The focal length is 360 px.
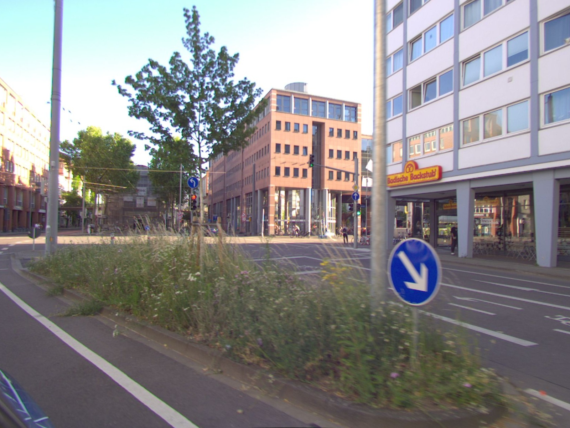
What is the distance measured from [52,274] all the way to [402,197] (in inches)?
799

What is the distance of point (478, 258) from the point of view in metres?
16.6

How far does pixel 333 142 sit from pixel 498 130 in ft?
126

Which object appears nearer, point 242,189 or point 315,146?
point 315,146

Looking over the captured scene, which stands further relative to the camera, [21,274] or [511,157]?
[511,157]

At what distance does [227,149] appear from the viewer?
778cm

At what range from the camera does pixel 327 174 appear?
5248 centimetres

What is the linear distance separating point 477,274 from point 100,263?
36.1 ft

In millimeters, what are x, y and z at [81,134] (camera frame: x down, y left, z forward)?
(-12558, 33093, 58584)

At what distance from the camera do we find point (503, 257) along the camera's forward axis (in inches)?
668

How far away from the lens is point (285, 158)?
50212mm

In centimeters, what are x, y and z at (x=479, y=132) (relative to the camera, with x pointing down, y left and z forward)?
(-365, -902, 1626)

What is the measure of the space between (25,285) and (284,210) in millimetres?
45053

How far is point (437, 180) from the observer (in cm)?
1851

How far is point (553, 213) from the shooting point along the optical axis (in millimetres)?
13482

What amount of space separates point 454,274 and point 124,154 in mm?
54568

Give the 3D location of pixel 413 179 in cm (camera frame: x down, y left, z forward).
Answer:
(-188, -725, 1977)

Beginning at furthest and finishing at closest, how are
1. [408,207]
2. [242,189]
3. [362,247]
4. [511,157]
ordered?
1. [242,189]
2. [408,207]
3. [362,247]
4. [511,157]

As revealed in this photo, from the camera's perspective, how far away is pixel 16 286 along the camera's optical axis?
8178mm

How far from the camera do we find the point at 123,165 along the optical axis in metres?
59.1

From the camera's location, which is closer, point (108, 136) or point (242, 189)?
point (108, 136)

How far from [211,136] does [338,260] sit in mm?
9812

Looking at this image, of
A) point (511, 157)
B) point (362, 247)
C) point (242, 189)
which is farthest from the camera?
point (242, 189)
